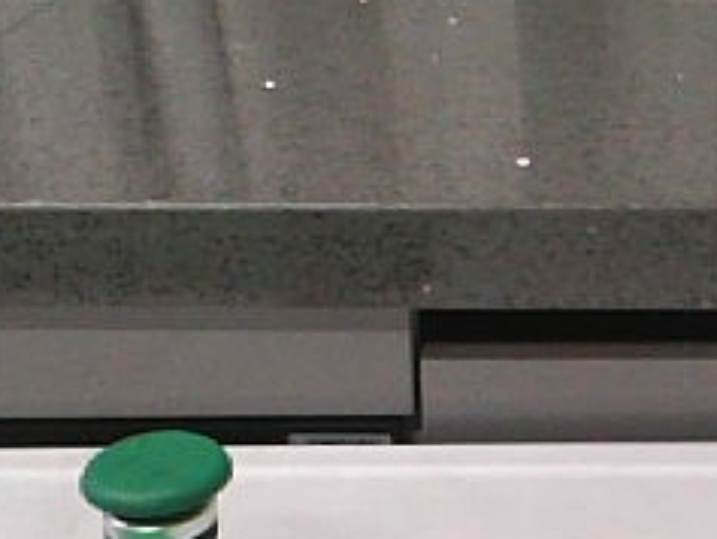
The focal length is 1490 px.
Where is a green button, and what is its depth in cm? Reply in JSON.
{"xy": [152, 473], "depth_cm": 39.4}
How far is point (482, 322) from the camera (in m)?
0.559
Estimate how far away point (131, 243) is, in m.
0.527
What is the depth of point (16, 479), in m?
0.542
